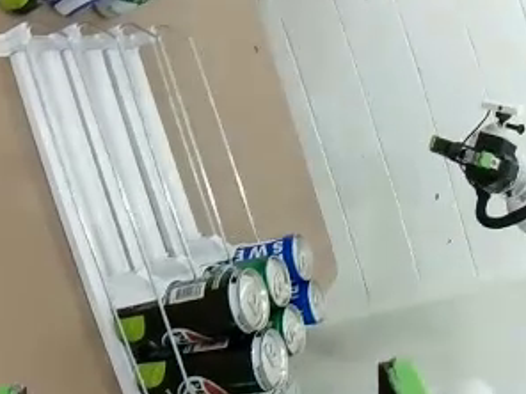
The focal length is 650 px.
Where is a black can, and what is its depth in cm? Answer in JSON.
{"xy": [251, 366], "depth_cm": 52.6}
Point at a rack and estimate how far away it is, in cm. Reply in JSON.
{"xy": [137, 242], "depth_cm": 65.0}
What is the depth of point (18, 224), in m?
0.522
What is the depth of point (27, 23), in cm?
53.5
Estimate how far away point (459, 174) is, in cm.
205.8
